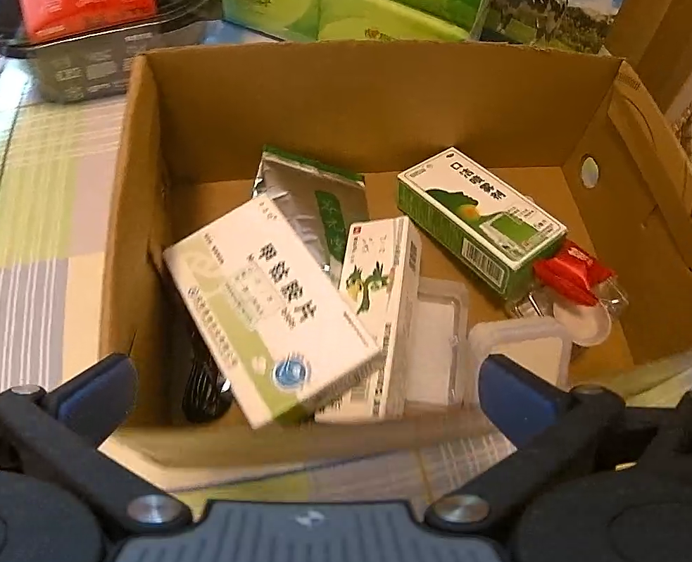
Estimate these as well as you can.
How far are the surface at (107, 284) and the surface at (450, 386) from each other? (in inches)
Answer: Close to 8.2 in.
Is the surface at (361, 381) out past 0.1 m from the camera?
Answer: yes
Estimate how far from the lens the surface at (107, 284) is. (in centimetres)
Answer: Maybe 19.8 cm.
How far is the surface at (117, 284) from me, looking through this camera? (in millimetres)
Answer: 205 mm.
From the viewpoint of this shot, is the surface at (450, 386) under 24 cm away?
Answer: no
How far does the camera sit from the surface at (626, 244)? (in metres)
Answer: The depth is 0.352 m.
